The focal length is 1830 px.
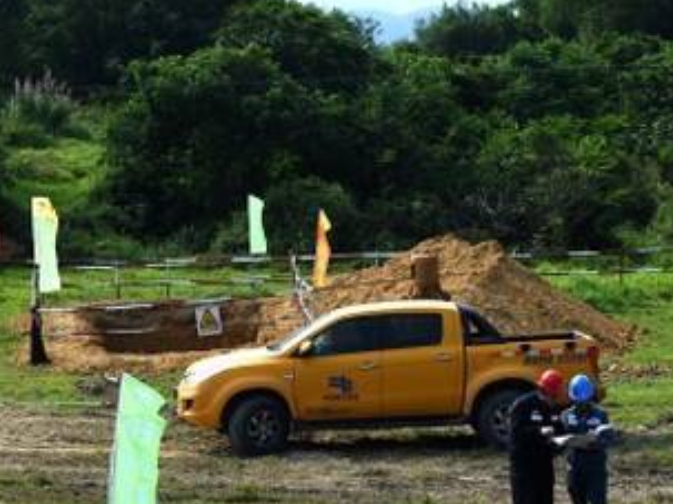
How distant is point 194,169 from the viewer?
49.2m

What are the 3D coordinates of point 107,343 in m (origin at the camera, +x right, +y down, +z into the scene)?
(-3.92, 1.56, 31.27)

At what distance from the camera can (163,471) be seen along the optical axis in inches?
782

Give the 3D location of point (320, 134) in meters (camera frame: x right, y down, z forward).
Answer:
(-0.42, -3.13, 48.91)

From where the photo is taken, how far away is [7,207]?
160 ft

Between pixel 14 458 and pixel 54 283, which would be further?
pixel 54 283

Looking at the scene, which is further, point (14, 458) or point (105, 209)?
point (105, 209)

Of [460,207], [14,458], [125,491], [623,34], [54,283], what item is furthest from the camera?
[623,34]

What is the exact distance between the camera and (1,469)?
19825mm

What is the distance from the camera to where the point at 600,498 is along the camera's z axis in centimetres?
1455

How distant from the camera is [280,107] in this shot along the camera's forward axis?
48262 millimetres

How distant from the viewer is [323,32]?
176ft

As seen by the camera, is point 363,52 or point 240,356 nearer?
point 240,356

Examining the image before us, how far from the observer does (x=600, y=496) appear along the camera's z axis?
14555 millimetres

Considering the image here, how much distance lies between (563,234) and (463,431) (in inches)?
946

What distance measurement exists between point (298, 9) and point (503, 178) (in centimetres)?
976

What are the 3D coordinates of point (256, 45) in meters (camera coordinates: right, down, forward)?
(-2.20, -5.66, 50.48)

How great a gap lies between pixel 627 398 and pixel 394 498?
24.3ft

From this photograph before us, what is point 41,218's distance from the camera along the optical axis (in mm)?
29272

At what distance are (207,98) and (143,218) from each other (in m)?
3.84

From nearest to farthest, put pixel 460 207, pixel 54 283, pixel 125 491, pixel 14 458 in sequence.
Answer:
pixel 125 491 → pixel 14 458 → pixel 54 283 → pixel 460 207

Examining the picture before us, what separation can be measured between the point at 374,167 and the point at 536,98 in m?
12.7

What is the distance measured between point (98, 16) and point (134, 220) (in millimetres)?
24717
